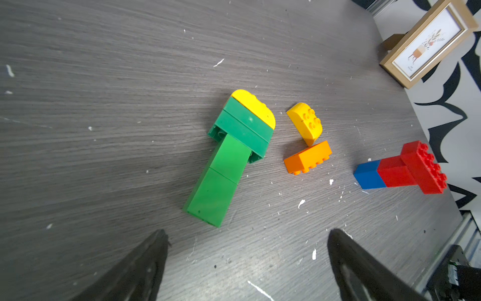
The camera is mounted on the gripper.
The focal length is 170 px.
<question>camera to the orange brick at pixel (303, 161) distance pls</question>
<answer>20.7 centimetres.</answer>
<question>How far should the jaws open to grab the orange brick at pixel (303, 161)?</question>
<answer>2.7 centimetres.</answer>
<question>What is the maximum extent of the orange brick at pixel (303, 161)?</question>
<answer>6.7 centimetres.</answer>
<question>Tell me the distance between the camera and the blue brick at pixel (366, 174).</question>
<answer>28.5 centimetres.</answer>
